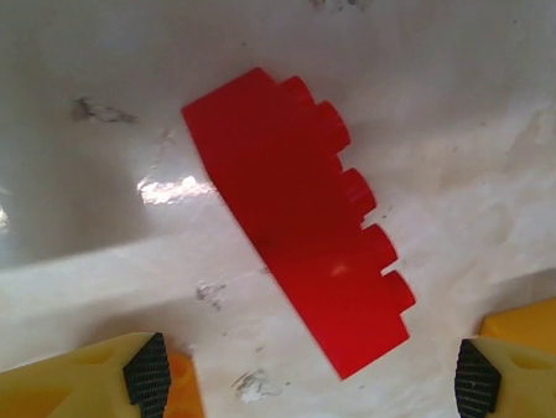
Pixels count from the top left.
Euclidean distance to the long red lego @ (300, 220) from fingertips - 2.9 cm
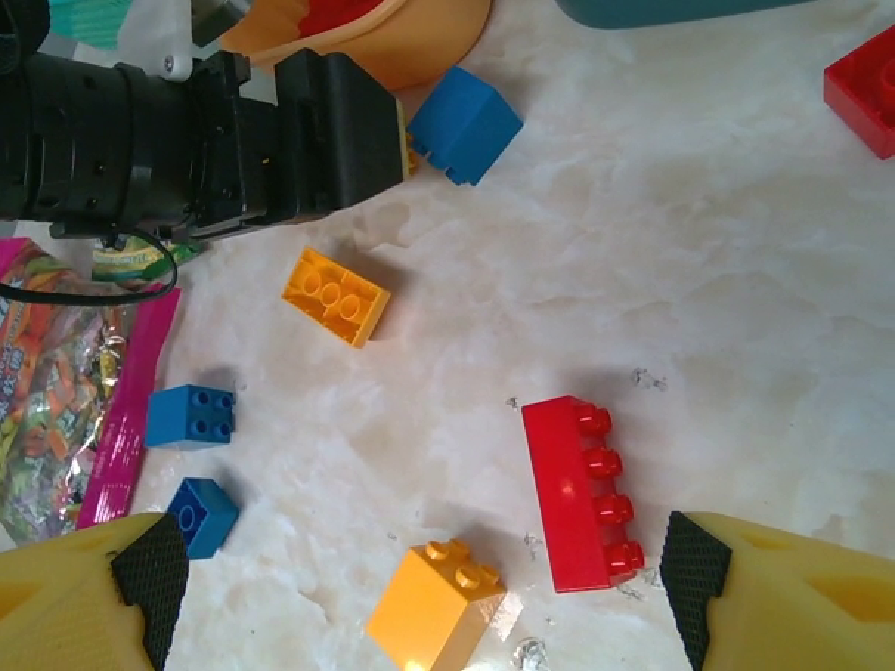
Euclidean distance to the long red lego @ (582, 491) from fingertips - 11.5 cm
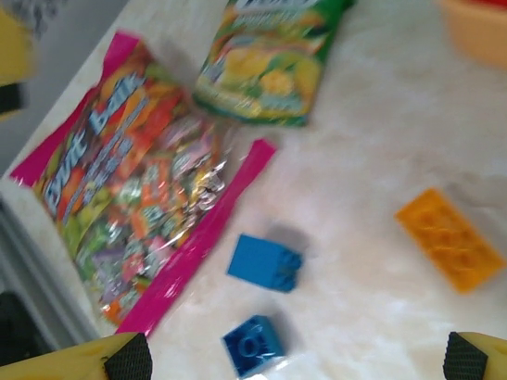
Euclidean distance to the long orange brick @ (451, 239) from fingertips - 15.8 cm
